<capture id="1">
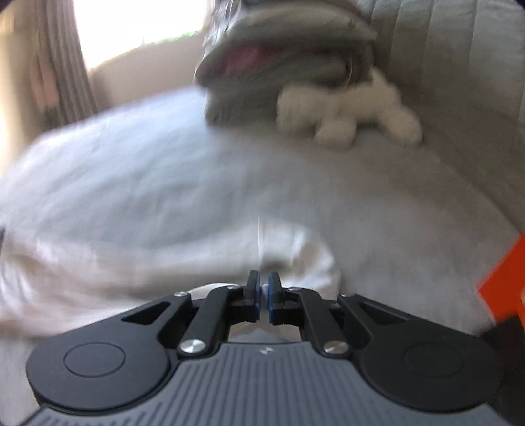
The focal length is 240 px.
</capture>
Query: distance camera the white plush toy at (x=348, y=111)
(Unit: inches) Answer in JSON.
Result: {"value_in": 17.9}
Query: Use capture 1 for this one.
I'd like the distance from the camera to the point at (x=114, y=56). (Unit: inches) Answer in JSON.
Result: {"value_in": 66.9}
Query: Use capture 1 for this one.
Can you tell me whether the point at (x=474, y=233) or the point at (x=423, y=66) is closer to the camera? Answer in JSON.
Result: {"value": "point at (x=474, y=233)"}
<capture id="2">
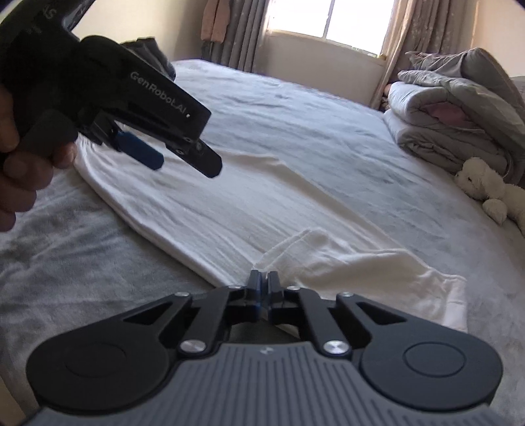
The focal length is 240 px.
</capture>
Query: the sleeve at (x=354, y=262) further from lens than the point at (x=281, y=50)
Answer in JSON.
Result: {"value": false}
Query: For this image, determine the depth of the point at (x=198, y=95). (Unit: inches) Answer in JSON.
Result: {"value_in": 25.0}
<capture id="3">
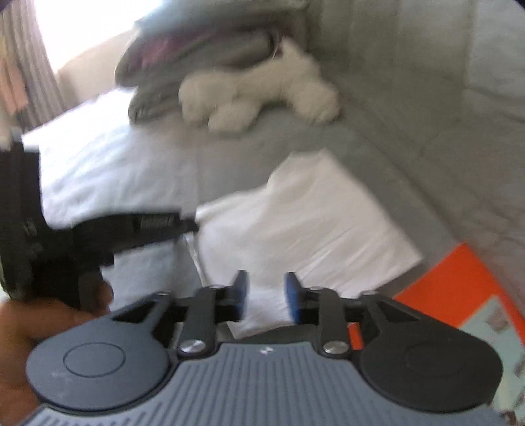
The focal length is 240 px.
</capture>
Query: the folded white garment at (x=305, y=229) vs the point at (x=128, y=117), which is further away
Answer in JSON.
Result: {"value": "point at (x=128, y=117)"}
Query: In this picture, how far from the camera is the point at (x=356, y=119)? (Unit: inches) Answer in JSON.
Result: {"value_in": 12.8}
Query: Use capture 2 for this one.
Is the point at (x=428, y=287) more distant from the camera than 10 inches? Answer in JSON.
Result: {"value": false}
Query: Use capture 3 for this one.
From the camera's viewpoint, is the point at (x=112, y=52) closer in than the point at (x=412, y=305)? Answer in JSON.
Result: {"value": false}
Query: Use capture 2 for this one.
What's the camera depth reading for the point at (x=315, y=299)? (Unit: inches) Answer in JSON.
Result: {"value_in": 3.5}
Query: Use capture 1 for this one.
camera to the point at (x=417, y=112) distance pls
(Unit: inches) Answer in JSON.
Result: {"value_in": 16.9}
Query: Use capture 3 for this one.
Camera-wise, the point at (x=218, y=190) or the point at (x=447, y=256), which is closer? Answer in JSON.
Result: {"value": "point at (x=447, y=256)"}
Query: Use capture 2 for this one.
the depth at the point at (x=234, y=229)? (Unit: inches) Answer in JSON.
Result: {"value_in": 7.9}
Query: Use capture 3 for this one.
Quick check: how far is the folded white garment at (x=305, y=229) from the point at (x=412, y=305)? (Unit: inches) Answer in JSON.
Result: {"value_in": 4.4}
